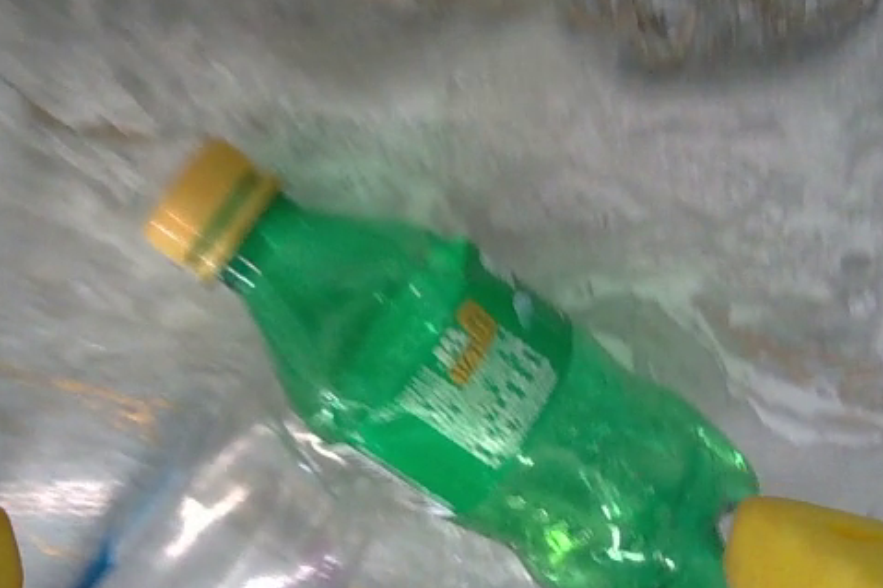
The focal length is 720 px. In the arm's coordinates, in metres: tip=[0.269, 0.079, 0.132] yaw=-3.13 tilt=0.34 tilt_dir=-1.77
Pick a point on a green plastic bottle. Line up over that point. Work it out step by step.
Green plastic bottle: pixel (415, 356)
Where the gripper would land: (352, 398)
Error right in the picture ≈ 0.013 m
Error up in the picture ≈ 0.009 m
Picture right, in the arm's axes = (cos(yaw), sin(yaw)) = (cos(-3.13), sin(-3.13)) = (-1.000, -0.012)
Picture up, in the arm's axes = (-sin(yaw), cos(yaw)) = (0.012, -1.000)
Move = error right * picture right + error up * picture up = 0.013 * (-1.000, -0.012) + 0.009 * (0.012, -1.000) = (-0.013, -0.009) m
New position = tip + move = (0.269, 0.079) + (-0.013, -0.009) = (0.256, 0.070) m
Length of the move = sqrt((-0.013)^2 + (-0.009)^2) = 0.016 m
Lined up already (within 0.02 m)? 0.016 < 0.02, so yes
